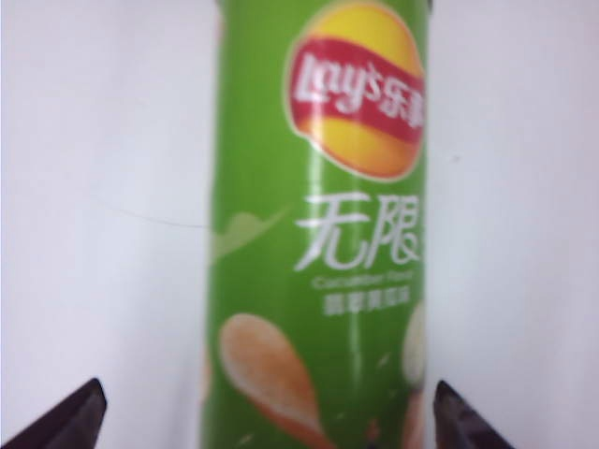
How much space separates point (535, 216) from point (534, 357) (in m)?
0.056

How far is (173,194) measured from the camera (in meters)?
0.194

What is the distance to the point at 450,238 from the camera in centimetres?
17.7

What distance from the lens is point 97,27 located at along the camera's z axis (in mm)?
206

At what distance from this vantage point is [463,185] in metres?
0.179

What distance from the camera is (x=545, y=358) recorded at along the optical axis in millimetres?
168

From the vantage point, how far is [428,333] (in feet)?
0.573

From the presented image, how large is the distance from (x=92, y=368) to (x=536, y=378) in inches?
7.40

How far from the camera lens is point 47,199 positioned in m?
0.201

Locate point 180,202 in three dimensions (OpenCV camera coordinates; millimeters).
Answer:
(-58, -11, 194)

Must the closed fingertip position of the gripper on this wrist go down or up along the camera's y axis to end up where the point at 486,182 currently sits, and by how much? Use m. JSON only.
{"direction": "up", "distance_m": 0.056}

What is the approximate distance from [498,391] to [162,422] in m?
0.141

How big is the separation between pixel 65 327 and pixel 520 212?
20.5 centimetres

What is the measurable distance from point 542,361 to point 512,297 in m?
0.027

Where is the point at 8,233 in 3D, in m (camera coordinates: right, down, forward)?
(-0.141, 0.004, 0.202)

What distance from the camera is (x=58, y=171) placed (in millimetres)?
202

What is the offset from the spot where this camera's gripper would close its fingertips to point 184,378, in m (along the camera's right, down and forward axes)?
(-0.044, 0.029, 0.091)

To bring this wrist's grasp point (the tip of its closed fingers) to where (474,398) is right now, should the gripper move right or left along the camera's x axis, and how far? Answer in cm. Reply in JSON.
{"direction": "right", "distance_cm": 7.5}

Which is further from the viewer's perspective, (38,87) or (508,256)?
(38,87)

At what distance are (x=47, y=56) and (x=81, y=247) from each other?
96 mm

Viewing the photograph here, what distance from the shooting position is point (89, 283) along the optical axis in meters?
0.195

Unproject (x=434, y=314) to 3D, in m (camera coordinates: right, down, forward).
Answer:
(0.052, 0.037, 0.175)

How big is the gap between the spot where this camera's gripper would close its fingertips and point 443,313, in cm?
10.3
